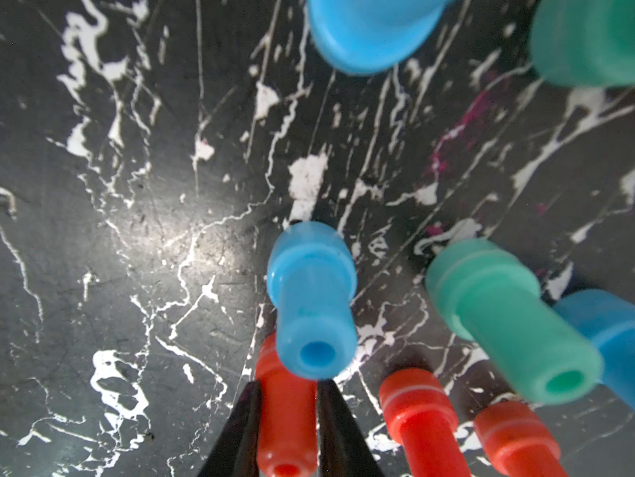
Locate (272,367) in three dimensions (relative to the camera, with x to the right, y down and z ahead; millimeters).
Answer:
(-16, 41, 90)

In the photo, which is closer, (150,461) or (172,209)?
(172,209)

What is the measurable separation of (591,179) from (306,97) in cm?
8.6

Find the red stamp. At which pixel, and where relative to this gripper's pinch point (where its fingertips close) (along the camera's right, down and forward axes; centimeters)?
(284,425), offset (-0.1, -0.1, -1.8)

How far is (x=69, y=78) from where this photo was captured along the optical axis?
6.4 centimetres

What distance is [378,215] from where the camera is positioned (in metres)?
0.086

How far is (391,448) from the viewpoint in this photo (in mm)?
140

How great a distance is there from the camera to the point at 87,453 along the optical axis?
13.2 centimetres

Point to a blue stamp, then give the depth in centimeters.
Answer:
(312, 297), 6.0 centimeters

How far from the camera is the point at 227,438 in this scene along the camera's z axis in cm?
6.6

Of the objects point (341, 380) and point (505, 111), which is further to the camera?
point (341, 380)

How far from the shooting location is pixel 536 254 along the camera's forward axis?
0.095 meters

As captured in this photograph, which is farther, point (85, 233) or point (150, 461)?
point (150, 461)

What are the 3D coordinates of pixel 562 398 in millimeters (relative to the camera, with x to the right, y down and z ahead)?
(55, 34, 66)

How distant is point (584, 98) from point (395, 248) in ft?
0.192

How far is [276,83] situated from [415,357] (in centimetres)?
10.7

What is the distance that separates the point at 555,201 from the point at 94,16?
13.4 cm

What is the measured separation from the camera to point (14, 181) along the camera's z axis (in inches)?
2.87

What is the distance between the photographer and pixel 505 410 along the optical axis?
12.3 cm
